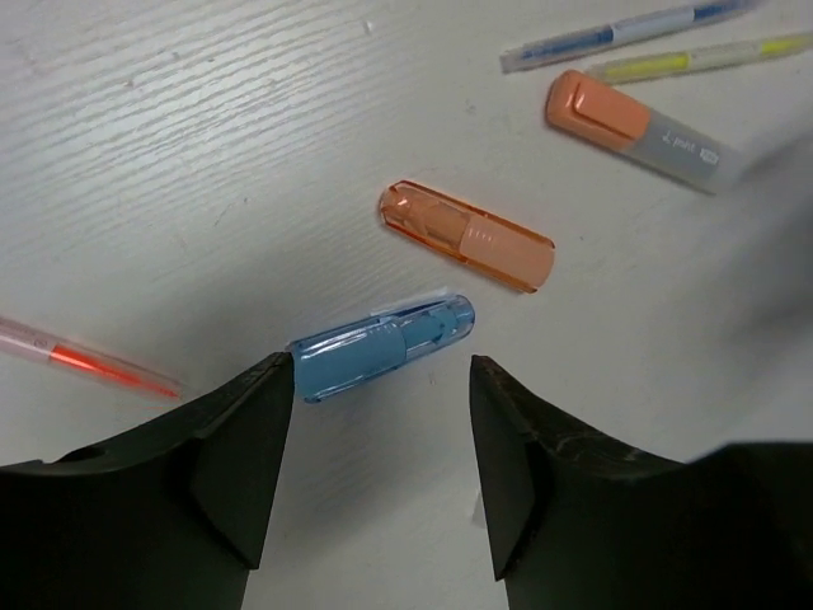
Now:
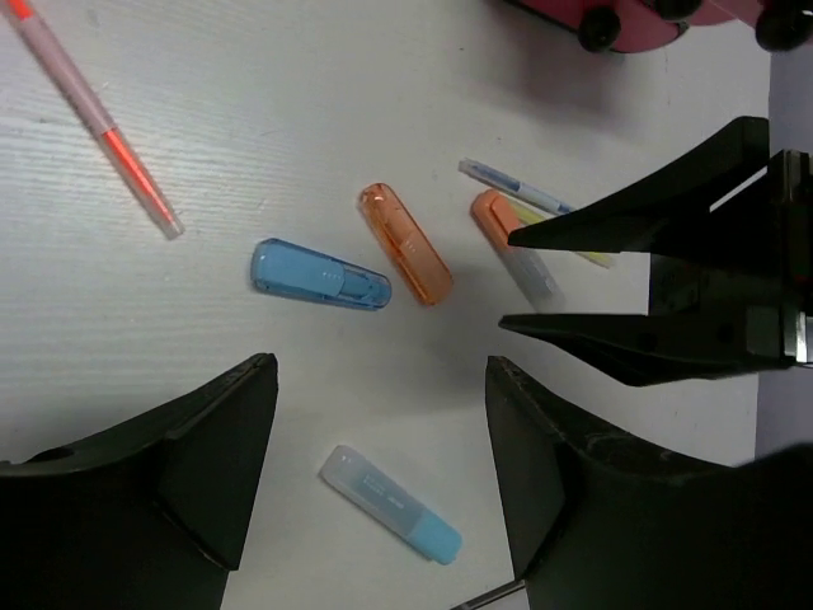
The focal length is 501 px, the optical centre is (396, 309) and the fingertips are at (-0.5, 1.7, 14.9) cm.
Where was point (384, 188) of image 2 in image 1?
[403, 189]
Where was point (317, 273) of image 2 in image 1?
[366, 352]
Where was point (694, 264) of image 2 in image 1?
out of view
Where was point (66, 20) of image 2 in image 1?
out of view
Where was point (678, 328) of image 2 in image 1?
out of view
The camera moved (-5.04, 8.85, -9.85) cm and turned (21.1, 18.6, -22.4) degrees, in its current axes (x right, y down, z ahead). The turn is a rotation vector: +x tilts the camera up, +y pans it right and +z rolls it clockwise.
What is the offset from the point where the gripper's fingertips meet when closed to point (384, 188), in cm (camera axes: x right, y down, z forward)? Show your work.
Same point in image 1: (403, 189)
Lens distortion: small
Without the rotation = (403, 189) rotated by (-21.1, -18.6, 22.4) degrees = (250, 351)
Disparity in y = 351 - 188 = 163 px
Pixels from centre = 351 - 309 = 42 px
Depth = (focal length * move down - pixels from centre * move ahead) / disparity = (501 * 8.85 - 42 * (-9.85)) / 163 = (4433.85 - (-413.7)) / 163 = 4847.55 / 163 = 29.7 cm
Right of the camera = (x - centre x) * depth / focal length = (384 - 396) * 29.7 / 501 = -0.7 cm
Down from the camera = (y - centre y) * depth / focal length = (188 - 309) * 29.7 / 501 = -7.2 cm
From the fingertips = (right, down, depth) - fingertips = (-0.7, -7.2, 29.7) - (-0.5, 1.7, 14.9) = (-0.2, -8.9, 14.8) cm
Would closing now pinch that exact spot? no
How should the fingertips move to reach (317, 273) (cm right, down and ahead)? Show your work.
Same point in image 1: (366, 352)
Lens distortion: small
Without the rotation = (366, 352) rotated by (-21.1, -18.6, 22.4) degrees = (125, 508)
Disparity in y = 508 - 273 = 235 px
Pixels from centre = 508 - 309 = 199 px
Depth = (focal length * move down - pixels from centre * move ahead) / disparity = (501 * 8.85 - 199 * (-9.85)) / 235 = (4433.85 - (-1960.15)) / 235 = 6394 / 235 = 27.2 cm
Right of the camera = (x - centre x) * depth / focal length = (317 - 396) * 27.2 / 501 = -4.3 cm
Down from the camera = (y - centre y) * depth / focal length = (273 - 309) * 27.2 / 501 = -2.0 cm
From the fingertips = (right, down, depth) - fingertips = (-4.3, -2.0, 27.2) - (-0.5, 1.7, 14.9) = (-3.8, -3.7, 12.3) cm
Would closing now pinch that exact spot? no
